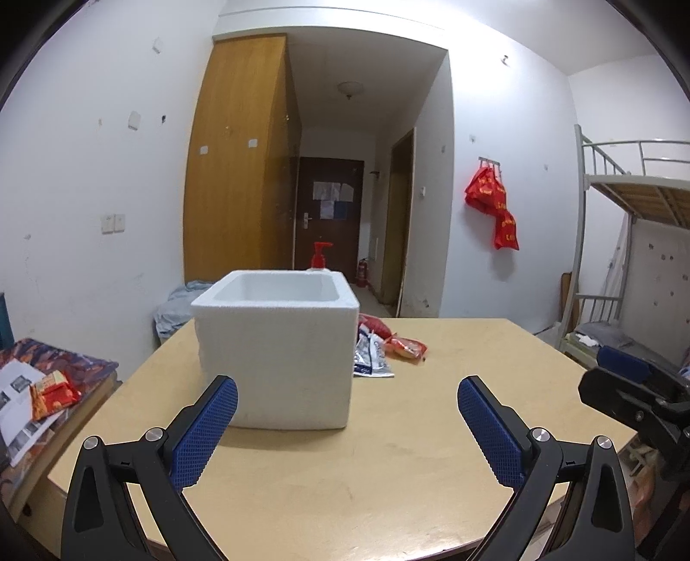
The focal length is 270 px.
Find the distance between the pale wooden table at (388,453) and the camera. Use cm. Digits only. 26.5
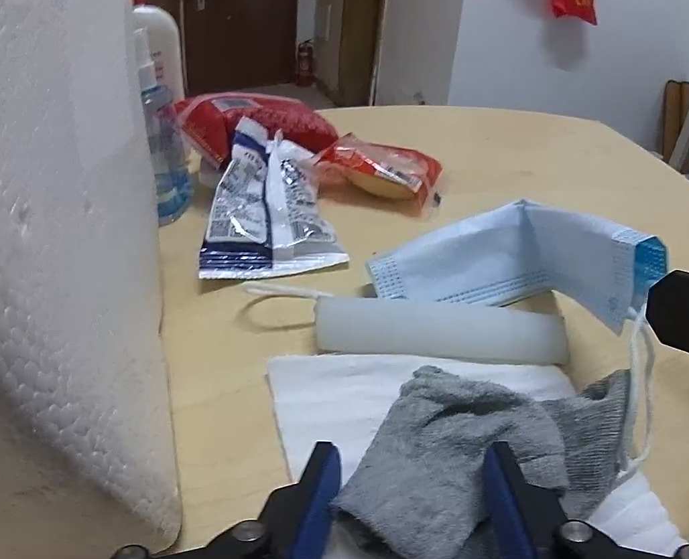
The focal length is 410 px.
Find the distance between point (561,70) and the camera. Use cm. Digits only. 148.0
